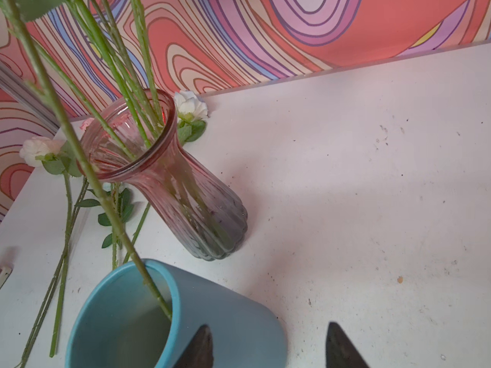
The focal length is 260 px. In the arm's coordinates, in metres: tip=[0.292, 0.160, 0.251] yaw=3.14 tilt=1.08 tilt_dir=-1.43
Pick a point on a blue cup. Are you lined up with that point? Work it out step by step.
Blue cup: pixel (126, 347)
Spot straight below the gripper: (321, 367)
Gap right in the image ~ -0.117 m
Gap up in the image ~ 0.005 m
Image right, in the arm's axes = (cos(yaw), sin(yaw)) = (cos(3.14), sin(3.14)) = (-1.000, 0.002)
Image up, in the arm's axes = (-sin(yaw), cos(yaw)) = (-0.002, -1.000)
Move = gap right * image right + gap up * image up = -0.117 * (-1.000, 0.002) + 0.005 * (-0.002, -1.000) = (0.117, -0.005) m
New position = tip + move = (0.292, 0.160) + (0.117, -0.005) = (0.409, 0.155) m
Distance to move = sqrt(0.117**2 + (-0.005)**2) = 0.117 m
Lined up (within 0.02 m)? 0.117 >= 0.02, so no
